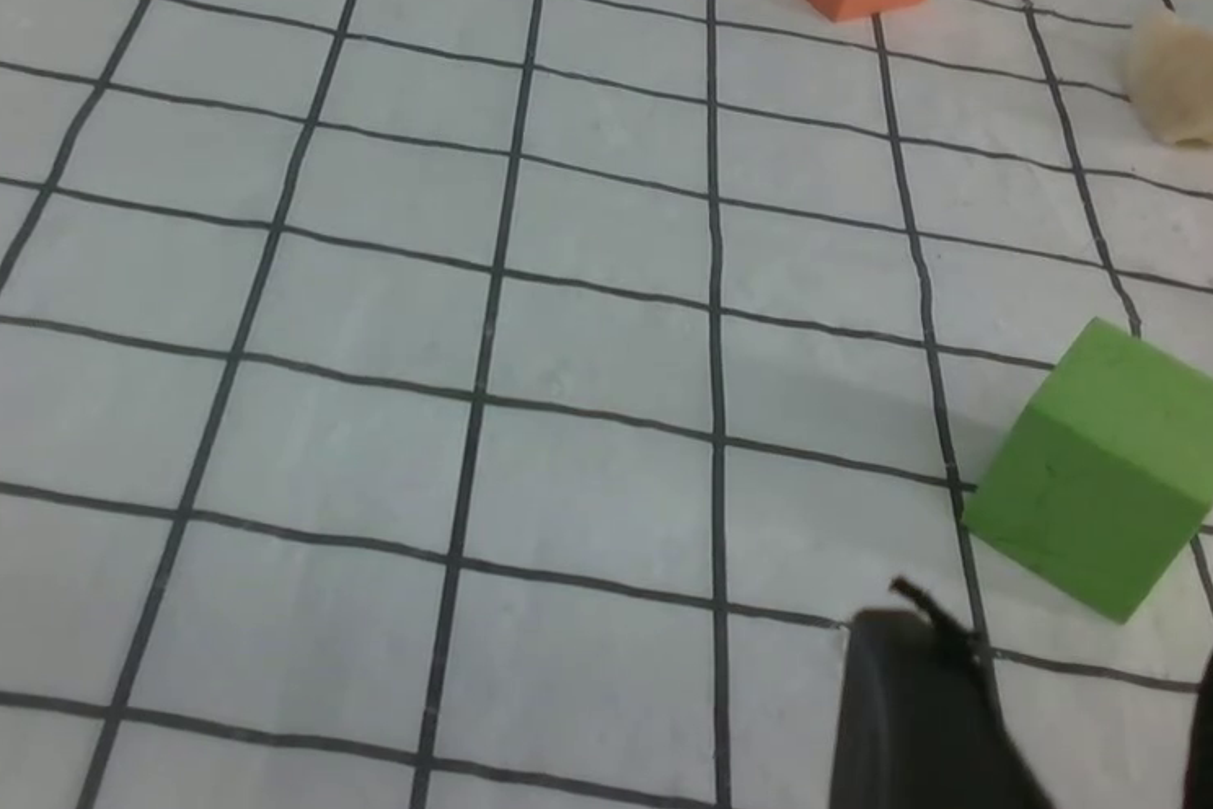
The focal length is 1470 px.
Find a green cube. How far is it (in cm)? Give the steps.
Position in the image: (1130, 436)
Opposite edges: (1043, 578), (1179, 361)
Size in the image = √((1179 - 1043)² + (578 - 361)²) = 256 px
Real size ≈ 4.7 cm
Distance = focal length × real size / size in the image = 1470 × 4.7 / 256 = 27.0 cm
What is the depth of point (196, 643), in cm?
23.4
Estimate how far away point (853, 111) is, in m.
0.374
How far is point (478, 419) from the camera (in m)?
0.278
